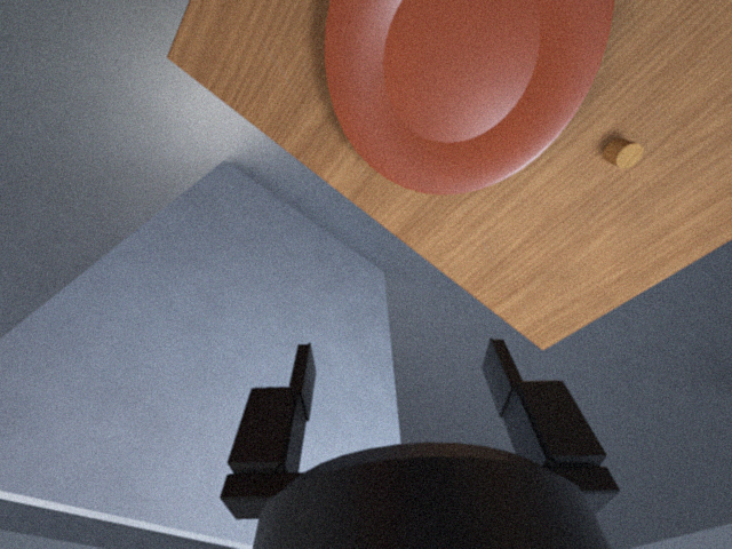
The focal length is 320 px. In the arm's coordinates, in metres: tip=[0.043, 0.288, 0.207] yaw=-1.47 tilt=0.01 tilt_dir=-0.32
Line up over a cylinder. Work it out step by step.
Cylinder: at (622, 152)
Where the gripper would land: (375, 163)
Gap right in the picture ≈ 0.243 m
Gap up in the picture ≈ 0.004 m
Picture right, in the arm's axes = (cos(yaw), sin(yaw)) = (cos(-1.47), sin(-1.47)) = (0.101, -0.995)
Picture up, in the arm's axes = (-sin(yaw), cos(yaw)) = (0.995, 0.101)
Move = gap right × picture right + gap up × picture up = 0.243 × (0.101, -0.995) + 0.004 × (0.995, 0.101) = (0.029, -0.241) m
Goal = tip + move = (0.043, 0.288) + (0.029, -0.241) = (0.072, 0.047) m
Length of the move = √(0.029² + (-0.241)²) = 0.243 m
Lined up before the move (within 0.02 m)? 0.243 ≥ 0.02, so no
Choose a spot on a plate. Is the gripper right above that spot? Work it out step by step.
Plate: at (460, 82)
Where the gripper would land: (375, 163)
Gap right in the picture ≈ 0.079 m
Gap up in the picture ≈ 0.066 m
Picture right, in the arm's axes = (cos(yaw), sin(yaw)) = (cos(-1.47), sin(-1.47)) = (0.101, -0.995)
Picture up, in the arm's axes = (-sin(yaw), cos(yaw)) = (0.995, 0.101)
Move = gap right × picture right + gap up × picture up = 0.079 × (0.101, -0.995) + 0.066 × (0.995, 0.101) = (0.074, -0.072) m
Goal = tip + move = (0.043, 0.288) + (0.074, -0.072) = (0.117, 0.216) m
Length of the move = √(0.074² + (-0.072)²) = 0.103 m
Lined up (within 0.02 m)? 0.103 ≥ 0.02, so no
